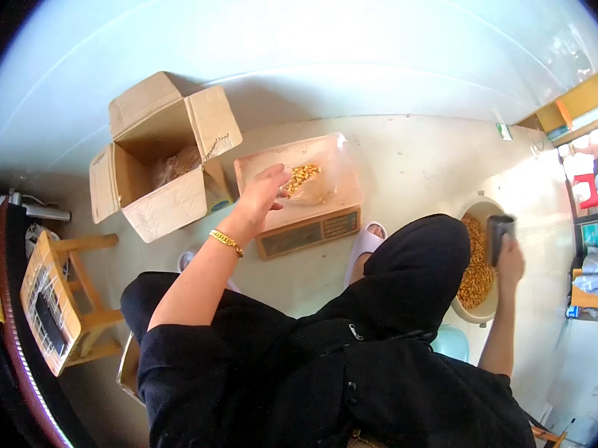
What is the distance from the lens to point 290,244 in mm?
704

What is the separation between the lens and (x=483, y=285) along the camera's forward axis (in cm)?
53.0

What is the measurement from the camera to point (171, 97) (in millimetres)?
425

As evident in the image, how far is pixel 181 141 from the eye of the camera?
0.520m

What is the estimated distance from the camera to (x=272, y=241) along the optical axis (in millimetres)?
694

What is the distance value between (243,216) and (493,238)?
1.722 feet

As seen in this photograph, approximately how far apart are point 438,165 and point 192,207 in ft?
2.979

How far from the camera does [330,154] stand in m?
0.641

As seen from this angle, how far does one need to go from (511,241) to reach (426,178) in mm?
539

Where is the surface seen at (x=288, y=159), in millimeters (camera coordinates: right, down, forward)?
(-32, -184, 647)

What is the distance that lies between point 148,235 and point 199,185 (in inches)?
6.27

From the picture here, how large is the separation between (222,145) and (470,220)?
71.3cm

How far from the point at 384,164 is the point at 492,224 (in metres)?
0.484

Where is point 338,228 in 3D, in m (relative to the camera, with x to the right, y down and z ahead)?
(0.120, 0.015, 0.707)

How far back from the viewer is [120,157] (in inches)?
17.71

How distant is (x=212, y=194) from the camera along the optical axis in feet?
1.897

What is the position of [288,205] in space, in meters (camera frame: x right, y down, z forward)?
(-0.030, -0.052, 0.635)

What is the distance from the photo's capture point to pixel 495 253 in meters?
0.386
